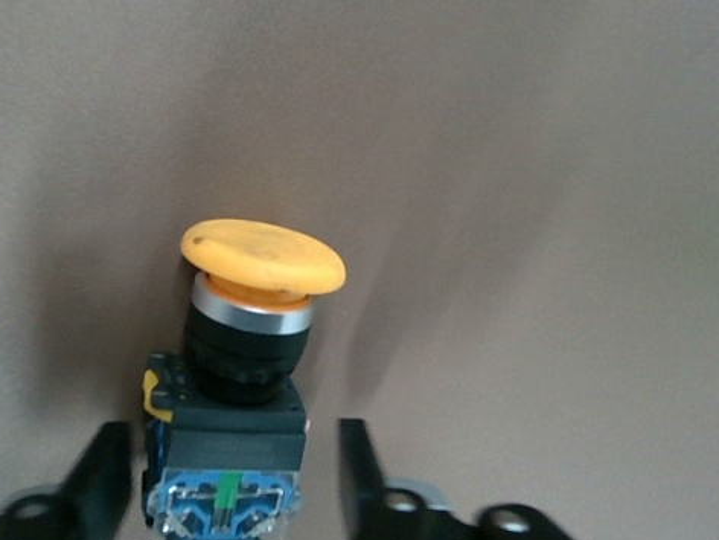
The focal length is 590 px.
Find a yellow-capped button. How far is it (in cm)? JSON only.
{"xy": [259, 261], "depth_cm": 12.2}
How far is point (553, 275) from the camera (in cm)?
18.1
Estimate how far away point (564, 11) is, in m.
0.164
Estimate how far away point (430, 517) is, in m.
0.111
